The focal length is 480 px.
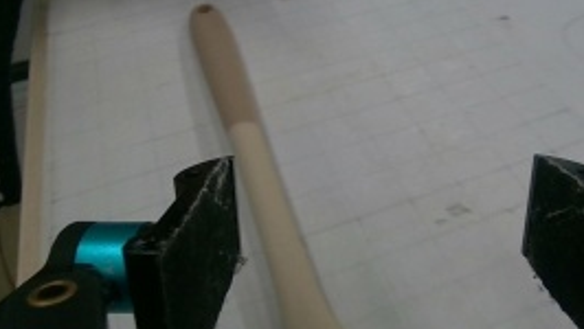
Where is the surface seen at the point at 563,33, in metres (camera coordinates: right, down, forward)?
(0.154, -0.075, 0.260)

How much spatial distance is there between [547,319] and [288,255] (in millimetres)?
95

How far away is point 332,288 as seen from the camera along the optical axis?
0.174m

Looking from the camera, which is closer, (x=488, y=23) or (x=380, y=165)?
(x=380, y=165)

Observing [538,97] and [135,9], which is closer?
[538,97]

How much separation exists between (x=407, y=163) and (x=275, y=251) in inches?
2.78

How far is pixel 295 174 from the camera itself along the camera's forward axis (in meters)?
0.212

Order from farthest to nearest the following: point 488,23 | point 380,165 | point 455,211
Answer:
1. point 488,23
2. point 380,165
3. point 455,211

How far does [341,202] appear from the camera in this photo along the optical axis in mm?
199

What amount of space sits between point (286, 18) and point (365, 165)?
0.128 metres

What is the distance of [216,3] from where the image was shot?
1.032 feet

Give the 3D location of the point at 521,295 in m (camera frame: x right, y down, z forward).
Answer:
(0.082, 0.047, 0.163)

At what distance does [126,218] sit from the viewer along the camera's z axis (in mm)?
206

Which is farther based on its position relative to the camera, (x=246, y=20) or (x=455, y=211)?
(x=246, y=20)

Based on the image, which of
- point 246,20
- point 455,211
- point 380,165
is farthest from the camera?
point 246,20

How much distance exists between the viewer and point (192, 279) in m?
0.076

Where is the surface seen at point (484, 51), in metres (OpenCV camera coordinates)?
(0.106, -0.062, 0.256)

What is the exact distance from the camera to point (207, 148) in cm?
22.8

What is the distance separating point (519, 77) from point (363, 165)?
10.1 centimetres

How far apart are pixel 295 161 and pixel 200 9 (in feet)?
0.462

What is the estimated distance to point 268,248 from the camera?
0.188 metres

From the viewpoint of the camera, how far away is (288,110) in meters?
0.239

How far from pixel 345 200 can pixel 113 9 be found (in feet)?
0.712
